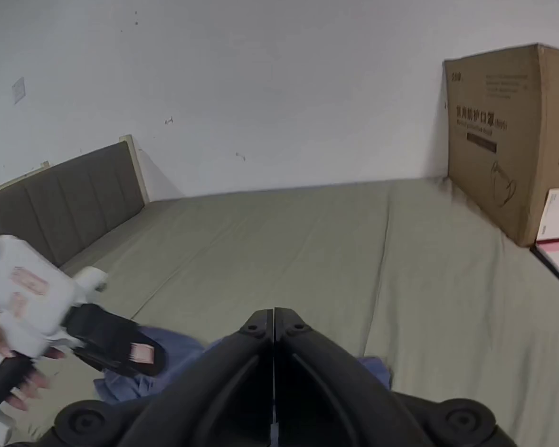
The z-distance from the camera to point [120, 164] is 45.1 in.
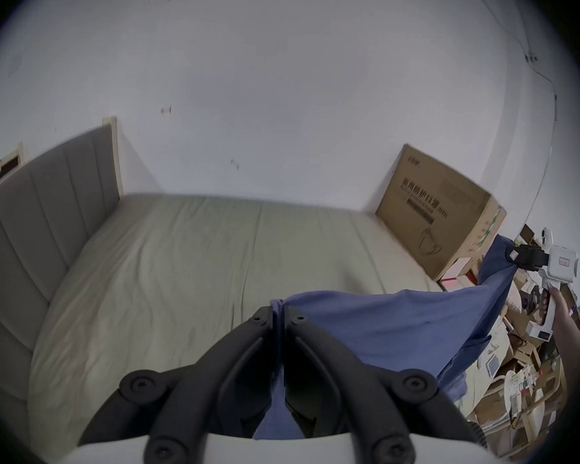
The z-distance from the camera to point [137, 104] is 20.2 in.
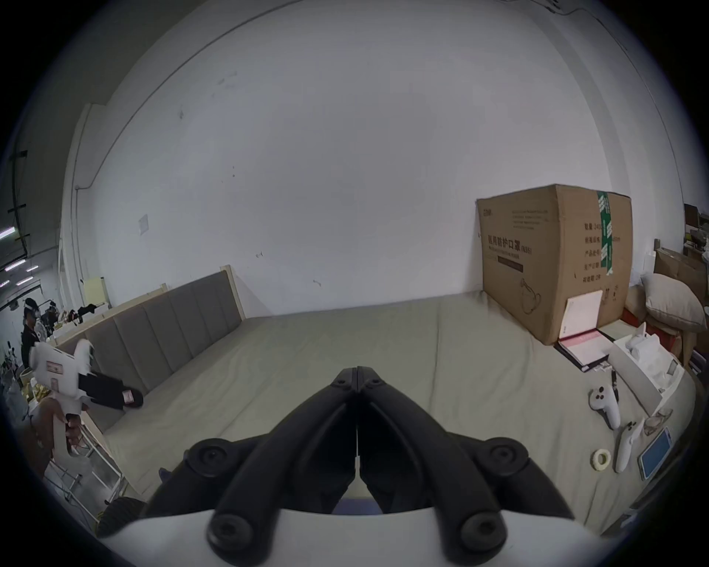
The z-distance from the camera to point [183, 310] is 32.1 in.
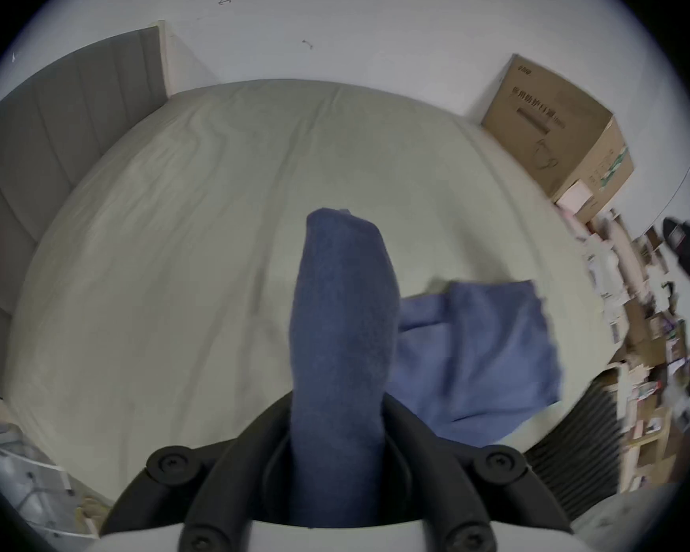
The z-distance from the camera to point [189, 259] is 8.1 in.
